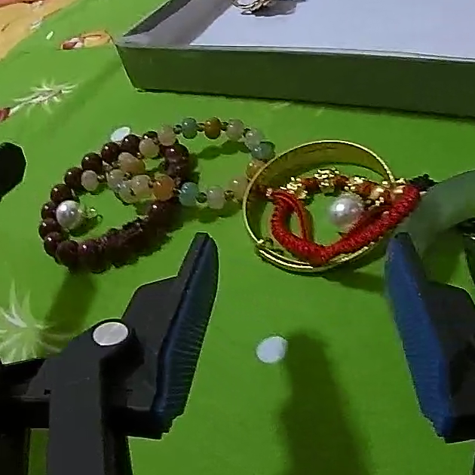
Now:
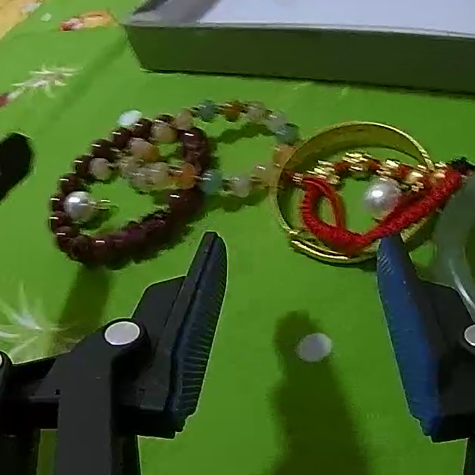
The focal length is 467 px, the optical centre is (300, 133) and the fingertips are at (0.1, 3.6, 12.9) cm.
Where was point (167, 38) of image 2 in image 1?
[158, 58]
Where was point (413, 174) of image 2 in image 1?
[377, 190]
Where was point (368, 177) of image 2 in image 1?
[335, 193]
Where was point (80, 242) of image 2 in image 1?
[66, 247]
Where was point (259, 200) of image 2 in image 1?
[233, 213]
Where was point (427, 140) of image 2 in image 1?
[392, 158]
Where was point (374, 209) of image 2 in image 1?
[337, 223]
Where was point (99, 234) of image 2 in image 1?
[84, 240]
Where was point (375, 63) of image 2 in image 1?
[353, 85]
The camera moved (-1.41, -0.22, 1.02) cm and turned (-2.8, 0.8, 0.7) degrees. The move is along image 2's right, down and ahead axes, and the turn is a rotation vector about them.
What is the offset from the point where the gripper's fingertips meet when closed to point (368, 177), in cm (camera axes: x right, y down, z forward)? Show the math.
Same point in image 1: (335, 193)
Lens distortion: small
Without the rotation = (335, 193) rotated by (2.8, -0.8, -0.7) degrees = (329, 169)
Parallax in x = 329 − 368 = -39 px
Pixels from centre = 329 − 300 = 29 px
Depth = (focal length × move right − pixels from centre × move ahead) ÷ parallax = (467 × (-1.41) − 29 × 1.02) ÷ (-39) = (-658.47 − 29.58) ÷ (-39) = -688.05 ÷ (-39) = 17.6 cm
Right of the camera = (x − centre x) × depth ÷ focal length = (368 − 300) × 17.6 ÷ 467 = 2.6 cm
Down from the camera = (y − centre y) × depth ÷ focal length = (177 − 133) × 17.6 ÷ 467 = 1.7 cm
From the fingertips = (right, down, depth) − fingertips = (2.6, 1.7, 17.6) − (0.1, 3.6, 12.9) = (2.5, -1.9, 4.7) cm
Between the fingers? no
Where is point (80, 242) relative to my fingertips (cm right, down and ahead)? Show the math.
Same point in image 1: (66, 247)
Lens distortion: too large to triangulate
Depth by eye ≈ 16.6 cm
Right of the camera ≈ -8.7 cm
Down from the camera ≈ 4.3 cm
From the fingertips = (right, down, depth) − fingertips = (-8.7, 4.3, 16.6) − (0.1, 3.6, 12.9) = (-8.8, 0.7, 3.7) cm
Between the fingers? no
